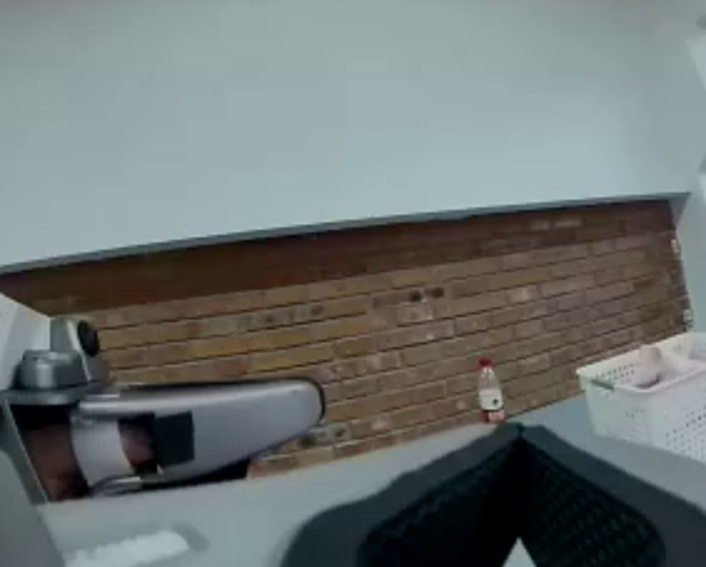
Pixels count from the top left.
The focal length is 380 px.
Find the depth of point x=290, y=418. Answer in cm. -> 17.2 centimetres.
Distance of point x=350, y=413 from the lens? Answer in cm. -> 112.7 centimetres.
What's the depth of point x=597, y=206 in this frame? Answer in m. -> 1.169 metres.
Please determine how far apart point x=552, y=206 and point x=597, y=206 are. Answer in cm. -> 26.5 centimetres.
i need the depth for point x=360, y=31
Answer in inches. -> 42.3 inches.
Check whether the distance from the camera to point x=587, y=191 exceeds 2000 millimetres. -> No.
